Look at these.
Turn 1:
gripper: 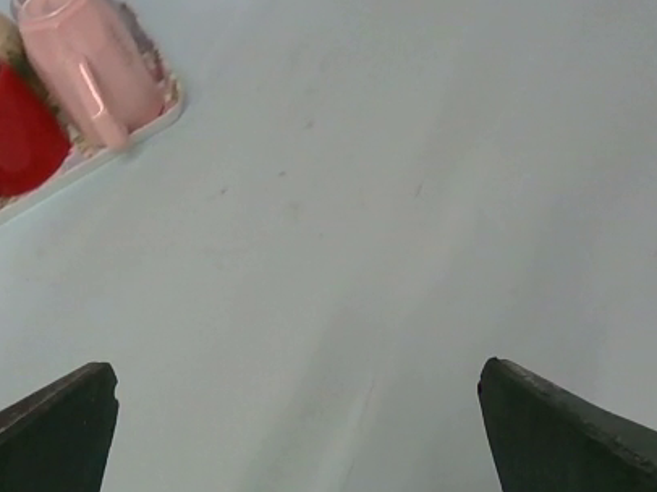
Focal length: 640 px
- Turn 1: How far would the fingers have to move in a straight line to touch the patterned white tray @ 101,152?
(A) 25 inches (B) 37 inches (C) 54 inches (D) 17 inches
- D
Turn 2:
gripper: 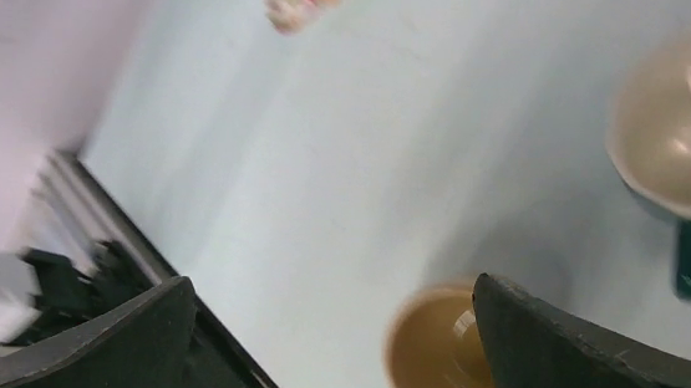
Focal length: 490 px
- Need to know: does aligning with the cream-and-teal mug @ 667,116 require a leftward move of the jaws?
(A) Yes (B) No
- B
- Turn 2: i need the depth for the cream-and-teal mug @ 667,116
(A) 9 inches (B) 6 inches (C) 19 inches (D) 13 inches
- A
